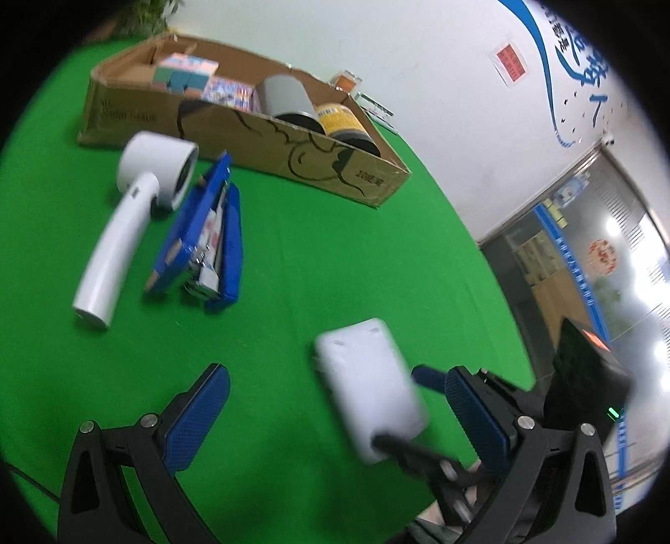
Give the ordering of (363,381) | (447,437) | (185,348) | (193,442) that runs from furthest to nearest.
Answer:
(447,437), (363,381), (185,348), (193,442)

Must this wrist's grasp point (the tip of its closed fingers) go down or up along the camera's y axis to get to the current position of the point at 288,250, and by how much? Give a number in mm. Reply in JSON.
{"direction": "up", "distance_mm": 70}

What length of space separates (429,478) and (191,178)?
301 millimetres

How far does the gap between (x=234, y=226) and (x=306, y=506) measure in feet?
0.682

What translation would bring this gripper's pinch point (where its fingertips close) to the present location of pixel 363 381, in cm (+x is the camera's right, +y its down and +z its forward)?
(2.1, 3.3, 5.2)

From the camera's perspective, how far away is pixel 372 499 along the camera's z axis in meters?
0.152

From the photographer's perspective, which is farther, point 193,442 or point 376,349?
point 376,349

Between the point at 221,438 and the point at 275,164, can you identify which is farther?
the point at 275,164

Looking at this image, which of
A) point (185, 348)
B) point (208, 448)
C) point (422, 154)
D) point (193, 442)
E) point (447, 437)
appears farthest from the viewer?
point (422, 154)

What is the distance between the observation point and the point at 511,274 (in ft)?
6.555

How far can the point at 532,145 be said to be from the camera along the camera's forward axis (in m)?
1.148

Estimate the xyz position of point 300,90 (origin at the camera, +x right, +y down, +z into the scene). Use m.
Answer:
(-0.046, -0.256, 0.257)

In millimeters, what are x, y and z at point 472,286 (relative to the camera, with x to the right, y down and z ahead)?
(281, -6, 479)

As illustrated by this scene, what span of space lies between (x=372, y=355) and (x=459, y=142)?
1.414 meters

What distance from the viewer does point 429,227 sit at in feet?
1.587

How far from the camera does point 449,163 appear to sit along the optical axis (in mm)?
1263

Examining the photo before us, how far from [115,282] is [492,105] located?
1554mm

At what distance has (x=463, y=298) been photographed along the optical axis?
41.9 cm

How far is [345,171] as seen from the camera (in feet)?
0.974

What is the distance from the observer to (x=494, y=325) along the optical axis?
0.459 metres

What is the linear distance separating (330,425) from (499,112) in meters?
1.575

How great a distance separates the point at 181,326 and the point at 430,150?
140.9 centimetres

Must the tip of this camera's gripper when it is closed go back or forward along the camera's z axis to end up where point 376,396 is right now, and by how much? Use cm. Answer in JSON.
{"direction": "forward", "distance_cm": 5.0}

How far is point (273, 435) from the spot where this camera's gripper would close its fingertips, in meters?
0.073

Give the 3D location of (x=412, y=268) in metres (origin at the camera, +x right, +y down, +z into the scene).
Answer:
(0.109, -0.031, 0.357)

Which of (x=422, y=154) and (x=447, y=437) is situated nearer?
(x=447, y=437)

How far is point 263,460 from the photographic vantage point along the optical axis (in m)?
0.131
